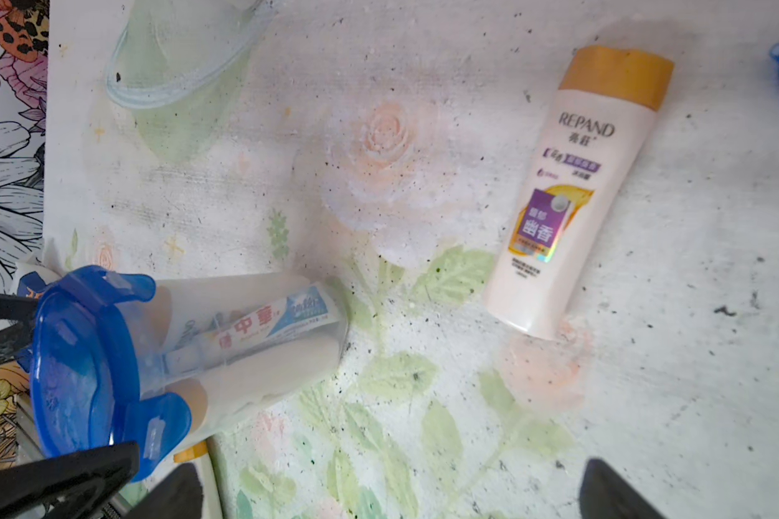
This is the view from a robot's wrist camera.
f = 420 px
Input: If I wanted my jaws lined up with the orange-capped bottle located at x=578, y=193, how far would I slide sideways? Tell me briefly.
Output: 3.1 inches right, roughly.
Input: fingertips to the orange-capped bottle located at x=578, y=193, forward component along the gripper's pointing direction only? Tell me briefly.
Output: About 4.1 inches, forward only.
